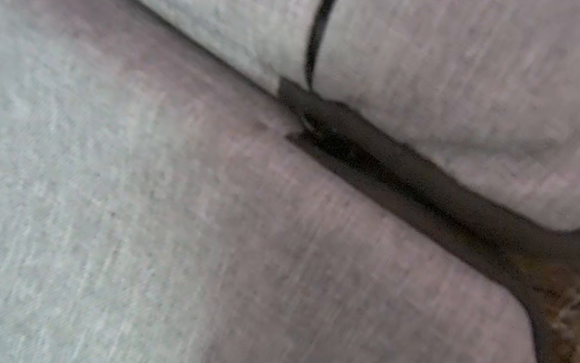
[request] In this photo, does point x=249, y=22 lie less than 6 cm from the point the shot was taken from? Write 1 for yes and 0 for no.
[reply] 0
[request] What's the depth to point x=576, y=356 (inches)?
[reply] 3.3 in
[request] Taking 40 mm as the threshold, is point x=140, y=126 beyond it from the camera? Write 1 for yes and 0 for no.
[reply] 1
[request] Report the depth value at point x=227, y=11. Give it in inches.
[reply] 3.1 in
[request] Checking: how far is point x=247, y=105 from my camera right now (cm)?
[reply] 8.5 cm
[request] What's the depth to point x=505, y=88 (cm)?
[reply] 6.2 cm
